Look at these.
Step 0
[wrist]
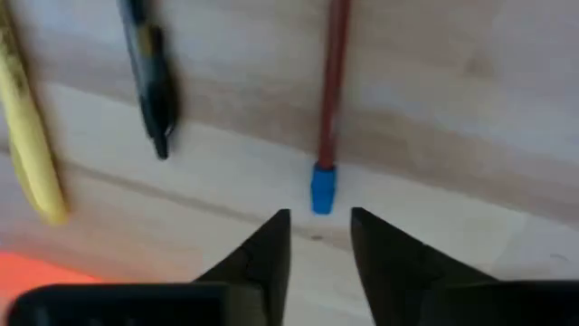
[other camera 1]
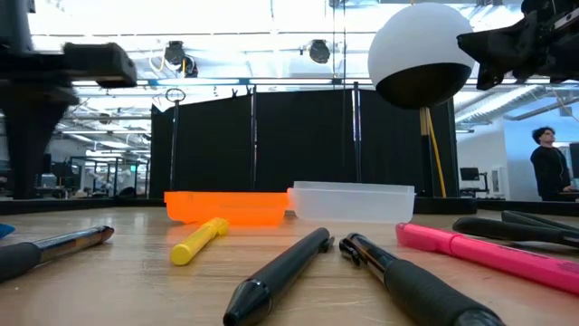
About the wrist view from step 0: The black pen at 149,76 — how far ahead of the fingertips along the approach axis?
Roughly 2.7 cm.
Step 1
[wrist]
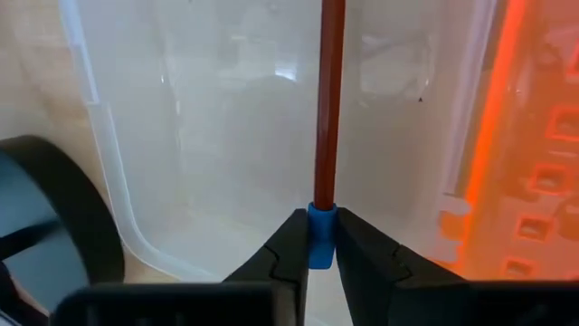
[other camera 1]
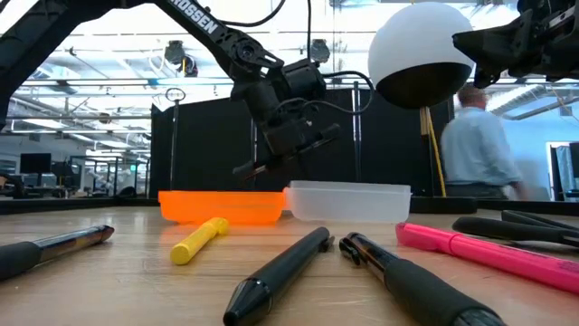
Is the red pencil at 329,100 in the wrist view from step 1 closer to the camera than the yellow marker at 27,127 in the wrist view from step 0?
Yes.
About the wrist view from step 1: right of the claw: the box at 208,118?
No.
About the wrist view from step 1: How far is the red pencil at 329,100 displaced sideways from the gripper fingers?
Right: 0.1 cm.
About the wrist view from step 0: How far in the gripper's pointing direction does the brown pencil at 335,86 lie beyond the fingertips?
Roughly 2.1 cm.
